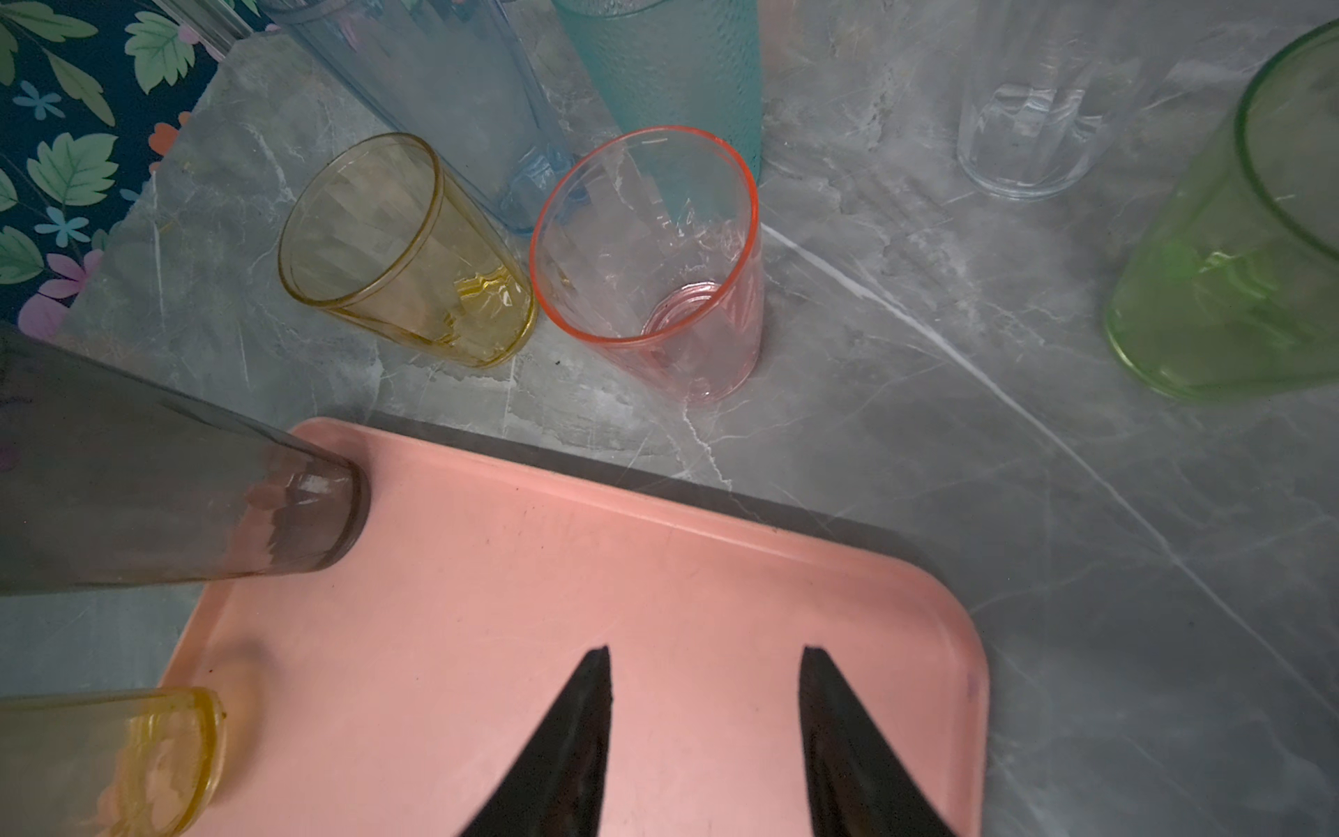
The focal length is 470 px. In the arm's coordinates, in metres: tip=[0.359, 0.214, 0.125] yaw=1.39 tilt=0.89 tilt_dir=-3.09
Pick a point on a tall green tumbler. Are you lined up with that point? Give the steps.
Tall green tumbler: at (1224, 303)
Going straight down, the gripper lands at: (766, 641)
Offset right in the image ~ 0.148 m
Offset up in the image ~ 0.088 m
Image right, in the arm's axes = (cos(yaw), sin(yaw)) = (cos(1.39), sin(1.39)) = (0.180, 0.984)
Image up, in the arm's axes = (-sin(yaw), cos(yaw)) = (-0.984, 0.180)
Move = offset right * image right + offset up * image up = 0.148 * (0.180, 0.984) + 0.088 * (-0.984, 0.180) = (-0.060, 0.161) m
Goal = tip + move = (0.359, 0.214) + (-0.060, 0.161) = (0.299, 0.375) m
Distance to move = sqrt((-0.060)**2 + 0.161**2) = 0.172 m
Lined up (within 0.02 m)? 0.172 >= 0.02, so no
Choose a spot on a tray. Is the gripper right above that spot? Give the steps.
Tray: at (388, 669)
Going straight down, the gripper lands at: (766, 641)
Offset right in the image ~ -0.186 m
Offset up in the image ~ -0.014 m
Image right, in the arm's axes = (cos(yaw), sin(yaw)) = (cos(1.39), sin(1.39)) = (0.180, 0.984)
Image up, in the arm's axes = (-sin(yaw), cos(yaw)) = (-0.984, 0.180)
Move = offset right * image right + offset up * image up = -0.186 * (0.180, 0.984) + (-0.014) * (-0.984, 0.180) = (-0.020, -0.186) m
Goal = tip + move = (0.359, 0.214) + (-0.020, -0.186) = (0.339, 0.028) m
Distance to move = sqrt((-0.020)**2 + (-0.186)**2) = 0.187 m
Lined up (within 0.02 m)? 0.187 >= 0.02, so no
